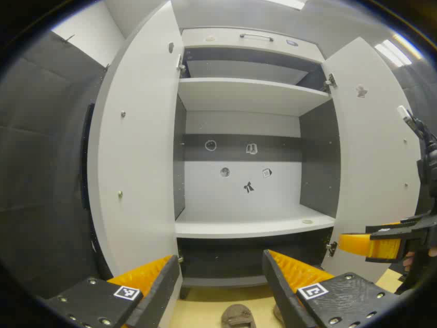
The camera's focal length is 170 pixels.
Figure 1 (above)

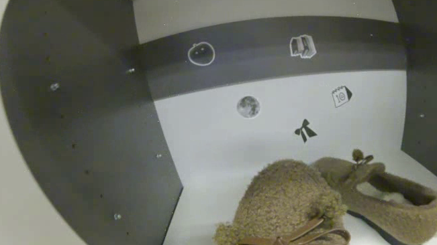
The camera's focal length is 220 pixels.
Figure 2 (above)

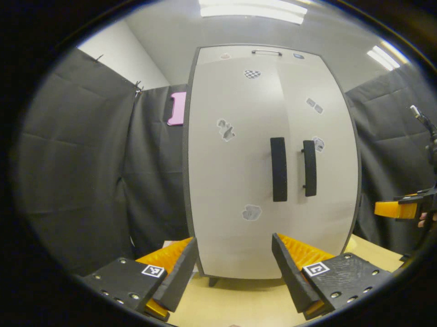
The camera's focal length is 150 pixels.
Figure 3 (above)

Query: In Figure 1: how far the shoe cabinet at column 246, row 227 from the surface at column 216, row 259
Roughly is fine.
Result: Roughly 25 centimeters.
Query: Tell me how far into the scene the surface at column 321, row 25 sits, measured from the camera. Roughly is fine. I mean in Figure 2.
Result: Roughly 36 centimeters.
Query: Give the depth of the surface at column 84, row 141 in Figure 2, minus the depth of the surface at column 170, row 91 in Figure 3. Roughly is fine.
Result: -83 centimeters.
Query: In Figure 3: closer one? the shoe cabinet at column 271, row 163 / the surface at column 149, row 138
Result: The shoe cabinet at column 271, row 163.
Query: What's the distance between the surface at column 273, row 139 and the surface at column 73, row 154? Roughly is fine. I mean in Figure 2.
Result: Roughly 36 centimeters.
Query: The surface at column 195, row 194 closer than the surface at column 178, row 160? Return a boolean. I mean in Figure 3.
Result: True
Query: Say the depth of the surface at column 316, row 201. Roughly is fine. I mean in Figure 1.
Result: Roughly 51 centimeters.
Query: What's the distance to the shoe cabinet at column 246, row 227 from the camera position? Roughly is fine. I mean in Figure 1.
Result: Roughly 38 centimeters.
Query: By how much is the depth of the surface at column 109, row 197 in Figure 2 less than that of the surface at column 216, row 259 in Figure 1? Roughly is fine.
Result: 29 centimeters.
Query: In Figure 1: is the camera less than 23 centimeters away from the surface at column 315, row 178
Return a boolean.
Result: False
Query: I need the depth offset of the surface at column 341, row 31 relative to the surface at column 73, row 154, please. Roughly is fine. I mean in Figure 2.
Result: Roughly 18 centimeters.
